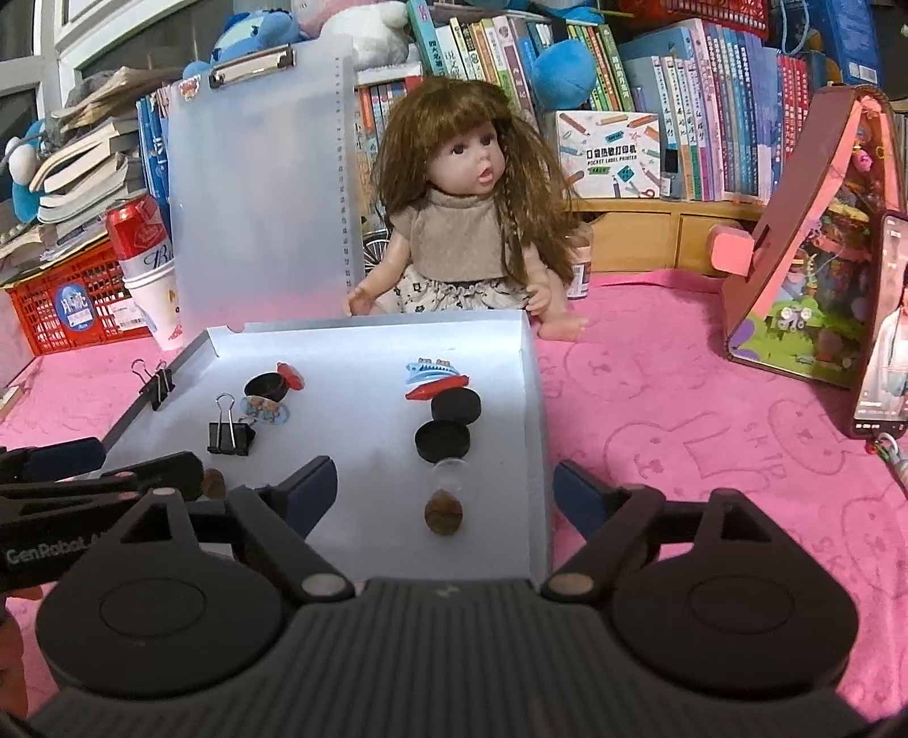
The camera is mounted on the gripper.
Question: The black cap at (x=440, y=439) width? Give it in millimetres.
Answer: Roughly 33mm.

Question: Report the depth value at the black cap at (x=440, y=439). Give it in millimetres.
Answer: Estimated at 254mm.

Question: How far back from the lens is the long-haired doll at (x=471, y=188)? Give it in millimetres.
Answer: About 325mm from the camera.

Question: Find the real distance, not the image one, between the black cap at (x=440, y=439) and the long-haired doll at (x=471, y=188). Give it in millimetres.
Answer: About 203mm, straight-line.

